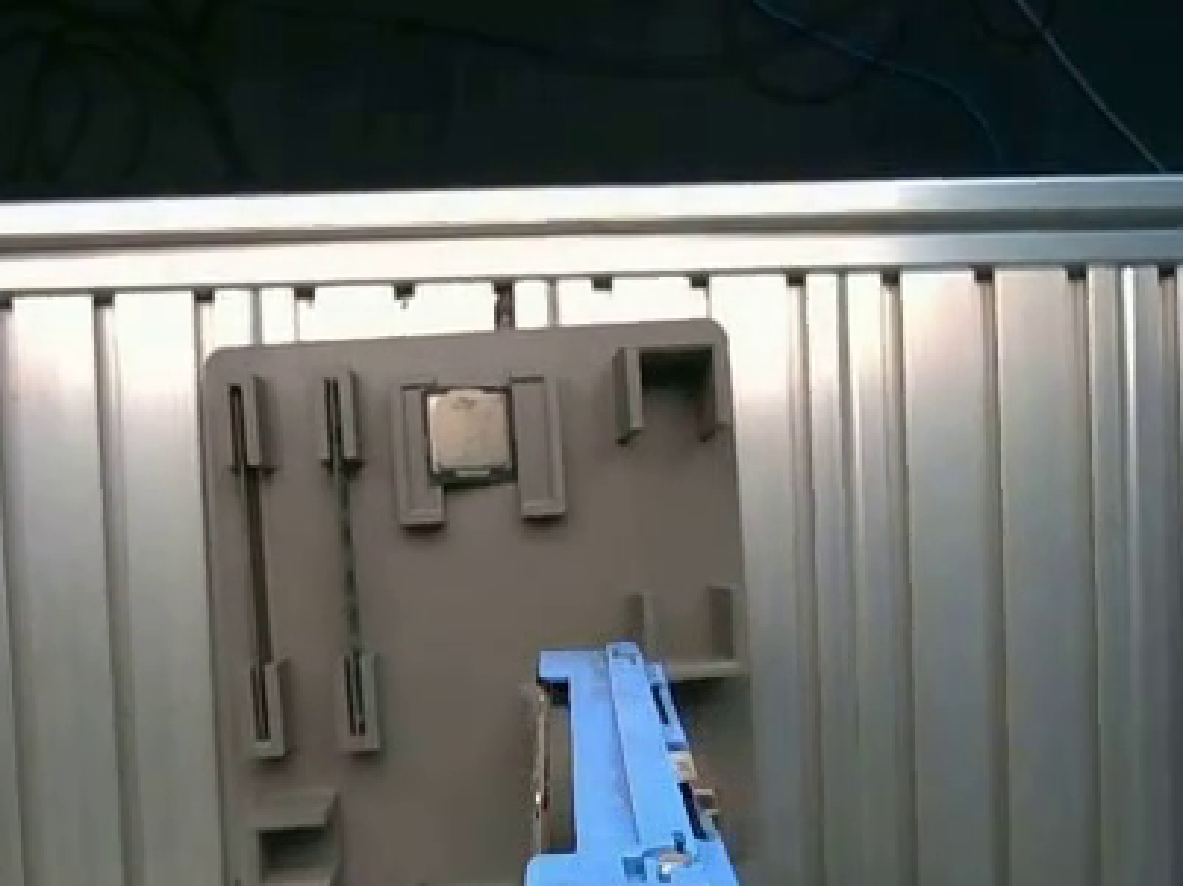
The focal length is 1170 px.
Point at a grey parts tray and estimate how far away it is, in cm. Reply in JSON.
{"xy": [437, 510], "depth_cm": 45.3}
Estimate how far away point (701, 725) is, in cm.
47.4
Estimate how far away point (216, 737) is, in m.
0.47
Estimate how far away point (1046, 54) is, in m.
1.33
